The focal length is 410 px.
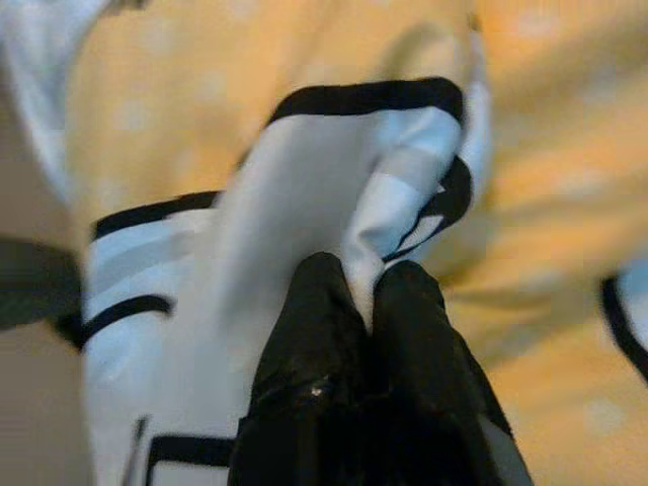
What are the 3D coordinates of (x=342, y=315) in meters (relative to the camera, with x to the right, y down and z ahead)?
(0.003, 0.013, 0.071)

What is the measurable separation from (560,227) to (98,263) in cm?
13.4

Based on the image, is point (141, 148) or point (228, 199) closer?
point (228, 199)

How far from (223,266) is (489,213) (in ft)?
0.23

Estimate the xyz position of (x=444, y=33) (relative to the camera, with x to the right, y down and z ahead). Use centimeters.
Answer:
(2.8, -4.8, 9.8)

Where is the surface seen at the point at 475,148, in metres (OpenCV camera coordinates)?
(0.037, -0.022, 0.100)

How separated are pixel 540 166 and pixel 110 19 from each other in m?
0.14

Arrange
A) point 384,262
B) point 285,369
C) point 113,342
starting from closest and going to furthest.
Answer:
point 285,369 → point 384,262 → point 113,342

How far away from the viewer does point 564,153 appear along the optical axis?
0.11 meters

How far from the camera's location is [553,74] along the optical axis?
107 millimetres

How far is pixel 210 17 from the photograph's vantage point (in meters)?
0.12

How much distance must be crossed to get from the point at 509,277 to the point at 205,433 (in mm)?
84

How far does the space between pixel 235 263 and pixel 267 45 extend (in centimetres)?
6.0

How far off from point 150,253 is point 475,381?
0.313ft

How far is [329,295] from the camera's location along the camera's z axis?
0.07 m

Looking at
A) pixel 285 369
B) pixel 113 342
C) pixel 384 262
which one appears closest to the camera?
pixel 285 369

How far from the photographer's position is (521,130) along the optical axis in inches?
4.32

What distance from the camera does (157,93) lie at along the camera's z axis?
122 millimetres

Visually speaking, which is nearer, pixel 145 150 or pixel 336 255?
pixel 336 255

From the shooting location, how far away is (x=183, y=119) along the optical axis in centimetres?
11.9

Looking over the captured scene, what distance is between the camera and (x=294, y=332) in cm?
6.7

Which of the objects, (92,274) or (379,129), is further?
(92,274)

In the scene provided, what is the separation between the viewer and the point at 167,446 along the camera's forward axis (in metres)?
0.09
